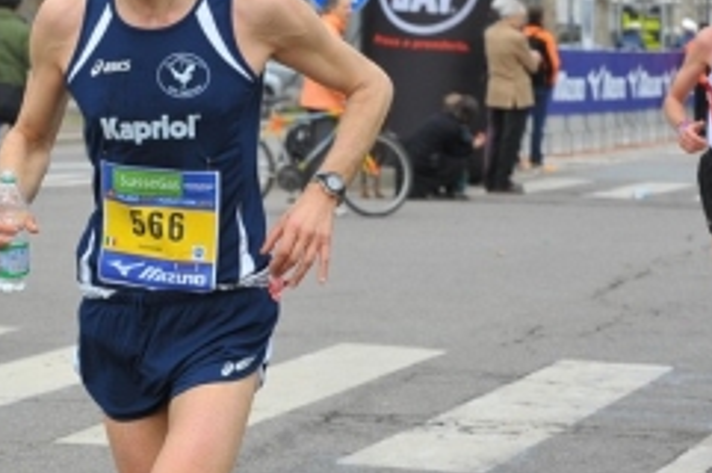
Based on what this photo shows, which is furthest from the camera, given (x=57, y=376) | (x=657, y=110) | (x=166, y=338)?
(x=657, y=110)

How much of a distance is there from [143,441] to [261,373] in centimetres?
26

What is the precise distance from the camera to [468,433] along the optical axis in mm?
10991

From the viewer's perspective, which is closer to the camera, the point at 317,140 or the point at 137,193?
the point at 137,193

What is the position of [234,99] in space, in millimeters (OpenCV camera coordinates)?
(-229, -260, 5579)

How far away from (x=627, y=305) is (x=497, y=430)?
17.1 ft

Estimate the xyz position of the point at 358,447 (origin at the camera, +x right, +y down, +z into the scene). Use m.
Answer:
(0.01, 0.76, 10.55)

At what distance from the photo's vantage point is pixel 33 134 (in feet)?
19.3

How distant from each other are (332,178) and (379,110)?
0.55 feet

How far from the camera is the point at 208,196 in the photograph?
5.59m

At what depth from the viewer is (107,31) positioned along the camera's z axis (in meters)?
5.61

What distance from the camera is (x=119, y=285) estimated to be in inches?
222

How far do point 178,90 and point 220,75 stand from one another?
0.27 feet

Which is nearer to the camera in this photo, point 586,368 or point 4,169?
point 4,169

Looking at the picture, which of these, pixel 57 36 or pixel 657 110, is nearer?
pixel 57 36

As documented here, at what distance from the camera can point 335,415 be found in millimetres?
11435

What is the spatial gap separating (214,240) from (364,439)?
5.26 m

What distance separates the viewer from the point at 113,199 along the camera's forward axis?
5657mm

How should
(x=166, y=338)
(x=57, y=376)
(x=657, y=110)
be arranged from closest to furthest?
1. (x=166, y=338)
2. (x=57, y=376)
3. (x=657, y=110)

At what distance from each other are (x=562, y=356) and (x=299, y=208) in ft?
26.8

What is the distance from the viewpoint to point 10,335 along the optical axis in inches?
552

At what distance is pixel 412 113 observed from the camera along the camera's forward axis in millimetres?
26795

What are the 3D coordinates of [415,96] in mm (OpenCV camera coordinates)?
(533, -1272, 26914)
